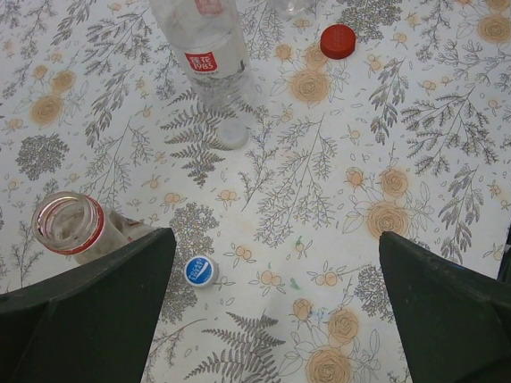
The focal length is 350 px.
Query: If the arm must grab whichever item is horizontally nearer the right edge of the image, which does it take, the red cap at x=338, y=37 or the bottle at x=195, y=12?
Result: the red cap
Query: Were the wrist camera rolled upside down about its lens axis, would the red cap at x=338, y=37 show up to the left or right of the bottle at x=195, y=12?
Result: left
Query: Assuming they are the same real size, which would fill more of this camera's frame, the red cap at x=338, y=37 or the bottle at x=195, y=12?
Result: the bottle
